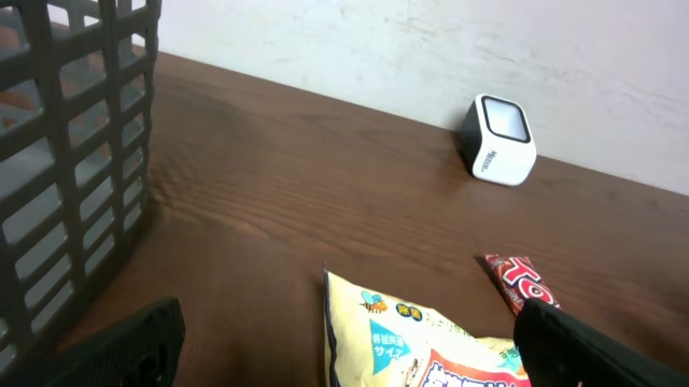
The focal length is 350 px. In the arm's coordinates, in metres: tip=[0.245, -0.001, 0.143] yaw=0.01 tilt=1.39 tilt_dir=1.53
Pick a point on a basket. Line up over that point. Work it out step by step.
Basket: at (78, 43)
Where the gripper would land: below the image
Gap right in the image: about -0.107 m
Gap up in the image: about 0.078 m
Image right, in the arm's axes = (cos(yaw), sin(yaw)) = (cos(0.01), sin(0.01)) = (1.000, 0.010)
Image up, in the arm's axes = (-sin(yaw), cos(yaw)) = (-0.010, 1.000)
Move = gap right * image right + gap up * image up = -0.107 * (1.000, 0.010) + 0.078 * (-0.010, 1.000) = (-0.108, 0.077) m
Target = tip + move = (0.245, -0.001) + (-0.108, 0.077) = (0.137, 0.076) m
Length of the move = sqrt((-0.108)^2 + 0.077^2) = 0.133 m
Lined up before moving (within 0.02 m)? 0.133 >= 0.02, so no
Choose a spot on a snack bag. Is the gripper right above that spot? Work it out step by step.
Snack bag: at (395, 345)
Where the gripper would land: below the image
Gap right in the image: about 0.057 m
Gap up in the image: about 0.051 m
Image right, in the arm's axes = (cos(yaw), sin(yaw)) = (cos(0.01), sin(0.01)) = (1.000, 0.010)
Image up, in the arm's axes = (-sin(yaw), cos(yaw)) = (-0.010, 1.000)
Move = gap right * image right + gap up * image up = 0.057 * (1.000, 0.010) + 0.051 * (-0.010, 1.000) = (0.056, 0.052) m
Target = tip + move = (0.245, -0.001) + (0.056, 0.052) = (0.301, 0.051) m
Length of the move = sqrt(0.056^2 + 0.052^2) = 0.076 m
Lined up (within 0.02 m)? 0.076 >= 0.02, so no
